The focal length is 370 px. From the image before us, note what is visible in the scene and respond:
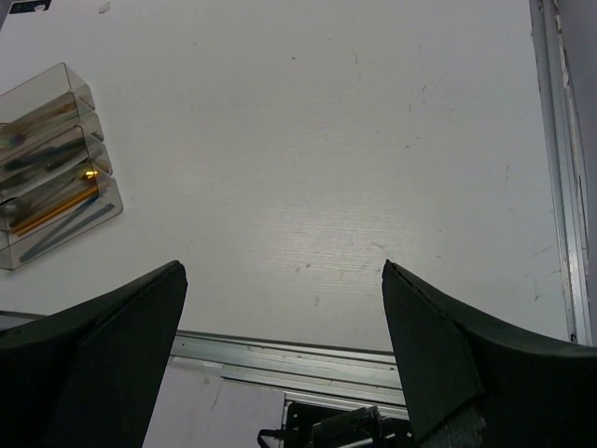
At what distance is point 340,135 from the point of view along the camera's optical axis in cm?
58.0

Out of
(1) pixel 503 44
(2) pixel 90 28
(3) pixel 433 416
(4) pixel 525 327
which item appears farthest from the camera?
(2) pixel 90 28

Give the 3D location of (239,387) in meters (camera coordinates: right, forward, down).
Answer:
(-0.080, 0.488, 0.212)

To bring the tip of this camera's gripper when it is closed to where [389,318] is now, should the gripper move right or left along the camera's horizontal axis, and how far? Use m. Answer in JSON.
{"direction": "right", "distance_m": 0.040}

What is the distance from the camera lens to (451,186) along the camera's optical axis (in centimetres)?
52.0

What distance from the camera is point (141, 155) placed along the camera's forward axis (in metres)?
0.65

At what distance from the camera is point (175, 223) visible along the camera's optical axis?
0.59m

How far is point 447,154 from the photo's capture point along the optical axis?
0.54 m

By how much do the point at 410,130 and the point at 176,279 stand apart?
504 millimetres

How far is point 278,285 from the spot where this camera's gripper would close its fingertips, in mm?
382

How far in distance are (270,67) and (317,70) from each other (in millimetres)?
86

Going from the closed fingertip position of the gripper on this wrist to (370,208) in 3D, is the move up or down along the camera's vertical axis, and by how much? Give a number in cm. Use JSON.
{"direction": "up", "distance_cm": 4.7}

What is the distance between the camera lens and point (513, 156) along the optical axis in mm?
516

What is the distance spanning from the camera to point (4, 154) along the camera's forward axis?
705 millimetres

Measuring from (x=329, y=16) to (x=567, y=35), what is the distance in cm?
38.9

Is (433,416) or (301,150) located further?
(301,150)

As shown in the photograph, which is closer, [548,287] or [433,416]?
[433,416]

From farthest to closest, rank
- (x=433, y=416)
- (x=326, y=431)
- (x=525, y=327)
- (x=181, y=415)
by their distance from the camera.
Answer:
1. (x=181, y=415)
2. (x=525, y=327)
3. (x=326, y=431)
4. (x=433, y=416)

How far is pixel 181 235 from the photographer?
1.905 feet

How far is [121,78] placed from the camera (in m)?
0.71

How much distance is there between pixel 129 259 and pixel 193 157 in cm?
19.9

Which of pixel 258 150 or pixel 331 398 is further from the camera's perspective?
pixel 258 150

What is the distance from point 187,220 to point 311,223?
0.20m

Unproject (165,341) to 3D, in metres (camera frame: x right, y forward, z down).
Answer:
(-0.047, 0.127, 0.039)

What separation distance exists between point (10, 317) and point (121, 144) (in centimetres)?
34.6

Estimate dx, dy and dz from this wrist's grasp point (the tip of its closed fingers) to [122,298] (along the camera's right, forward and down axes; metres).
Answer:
(-0.043, -0.048, 0.003)

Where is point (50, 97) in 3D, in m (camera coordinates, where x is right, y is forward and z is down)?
(-0.496, 0.722, -0.264)
